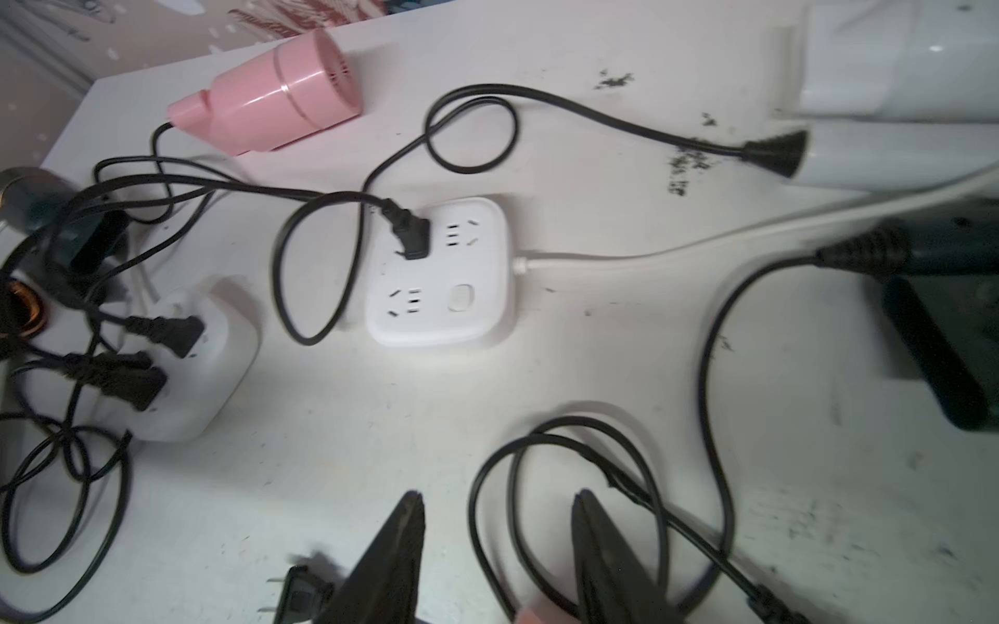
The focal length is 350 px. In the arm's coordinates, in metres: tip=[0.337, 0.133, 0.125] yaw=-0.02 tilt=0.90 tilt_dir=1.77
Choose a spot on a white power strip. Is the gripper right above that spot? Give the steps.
White power strip: at (438, 300)
Where the gripper would land: (553, 490)
Error right in the picture ≈ -0.061 m
Error up in the picture ≈ 0.100 m
Picture right, in the arm's axes = (cos(yaw), sin(yaw)) = (cos(-0.02), sin(-0.02)) = (1.000, -0.020)
Picture up, in the arm's axes = (-sin(yaw), cos(yaw)) = (0.020, 1.000)
Move = error right × picture right + error up × picture up = -0.061 × (1.000, -0.020) + 0.100 × (0.020, 1.000) = (-0.059, 0.101) m
Target = tip + move = (0.337, 0.133) + (-0.059, 0.101) = (0.278, 0.234) m
Distance to move = √((-0.059)² + 0.101²) = 0.117 m
Lined up (within 0.02 m)? 0.117 ≥ 0.02, so no
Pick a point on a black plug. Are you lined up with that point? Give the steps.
Black plug: at (411, 228)
Where the gripper would land: (553, 490)
Error right in the picture ≈ -0.074 m
Error up in the picture ≈ 0.138 m
Picture right, in the arm's axes = (cos(yaw), sin(yaw)) = (cos(-0.02), sin(-0.02)) = (1.000, -0.020)
Picture up, in the arm's axes = (-sin(yaw), cos(yaw)) = (0.020, 1.000)
Move = error right × picture right + error up × picture up = -0.074 × (1.000, -0.020) + 0.138 × (0.020, 1.000) = (-0.071, 0.139) m
Target = tip + move = (0.337, 0.133) + (-0.071, 0.139) = (0.266, 0.272) m
Distance to move = √((-0.071)² + 0.139²) = 0.156 m
Lined up (within 0.02 m)? 0.156 ≥ 0.02, so no
